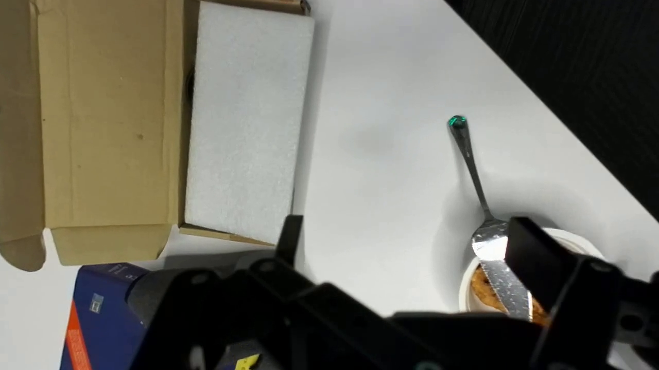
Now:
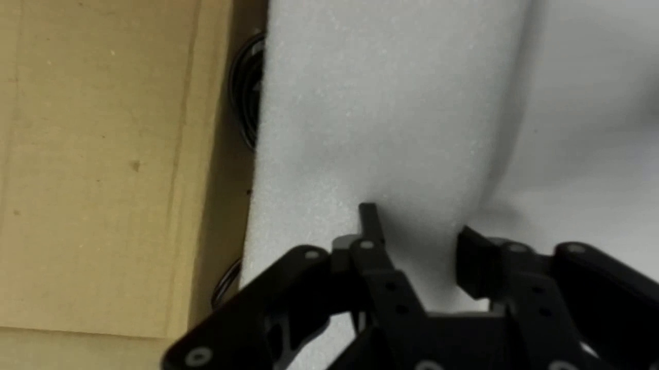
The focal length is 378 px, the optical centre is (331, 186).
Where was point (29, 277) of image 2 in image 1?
[90, 199]
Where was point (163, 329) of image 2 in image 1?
[165, 218]
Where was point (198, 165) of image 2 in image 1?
[174, 134]
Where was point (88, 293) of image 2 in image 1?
[123, 204]
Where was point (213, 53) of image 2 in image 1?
[175, 75]
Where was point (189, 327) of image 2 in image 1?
[179, 215]
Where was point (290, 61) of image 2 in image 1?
[221, 84]
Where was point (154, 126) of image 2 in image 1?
[148, 115]
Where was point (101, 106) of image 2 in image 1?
[118, 107]
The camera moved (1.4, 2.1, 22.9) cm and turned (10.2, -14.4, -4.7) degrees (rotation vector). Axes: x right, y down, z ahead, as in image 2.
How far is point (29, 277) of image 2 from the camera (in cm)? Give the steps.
Match in image 1: (90, 199)
Lens distortion: small
Without the rotation = (90, 199) rotated by (-10.2, 14.4, 4.7) degrees = (202, 248)
Disparity in x = 202 − 29 = 173 px
Pixels from centre = 202 − 331 = -129 px
Depth = (focal length × move right − pixels from centre × move ahead) / disparity = (378 × 1.4 − (-129) × 22.9) / 173 = (529.2 − (-2954.1)) / 173 = 3483.3 / 173 = 20.1 cm
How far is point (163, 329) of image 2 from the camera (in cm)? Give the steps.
Match in image 1: (165, 218)
Lens distortion: small
Without the rotation = (165, 218) rotated by (-10.2, 14.4, 4.7) degrees = (262, 273)
Disparity in x = 262 − 163 = 99 px
Pixels from centre = 262 − 331 = -69 px
Depth = (focal length × move right − pixels from centre × move ahead) / disparity = (378 × 1.4 − (-69) × 22.9) / 99 = (529.2 − (-1580.1)) / 99 = 2109.3 / 99 = 21.3 cm
